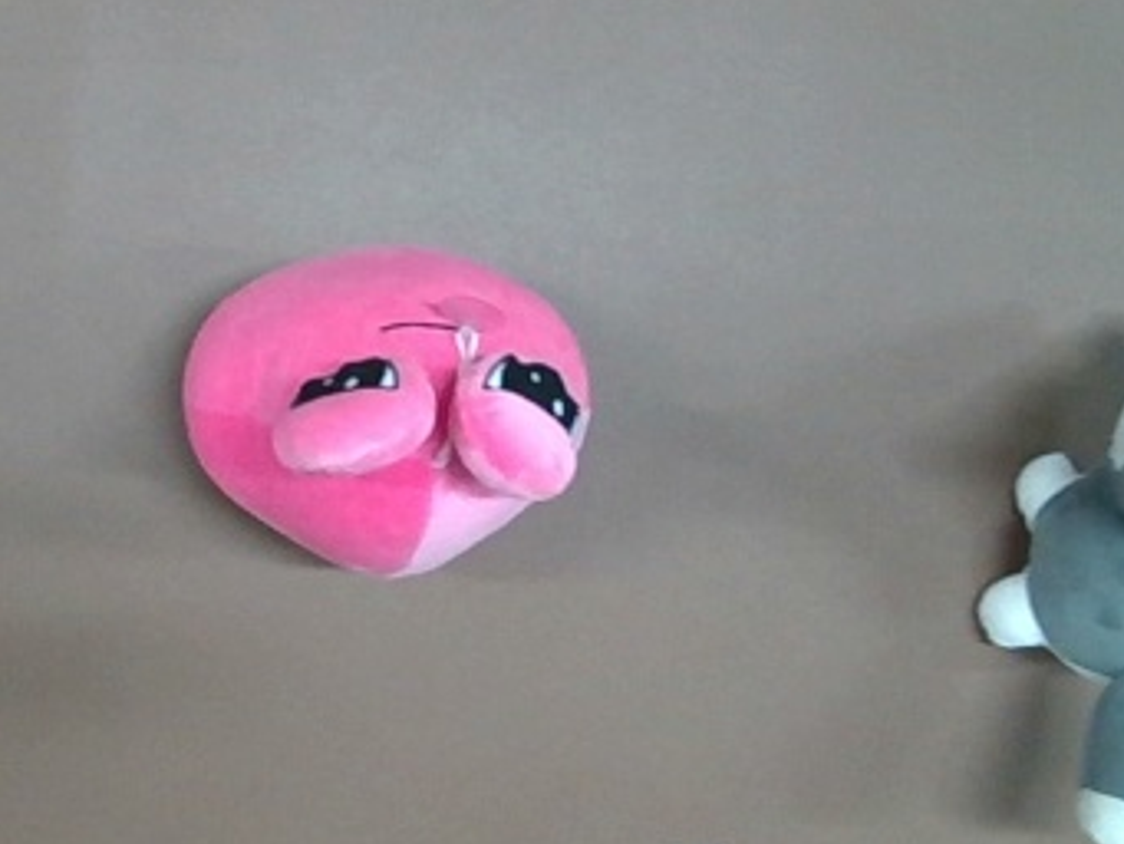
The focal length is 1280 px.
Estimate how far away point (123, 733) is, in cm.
66.9
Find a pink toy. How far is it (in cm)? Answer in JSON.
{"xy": [384, 400], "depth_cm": 47.3}
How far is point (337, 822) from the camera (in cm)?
68.6
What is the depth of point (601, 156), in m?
0.672
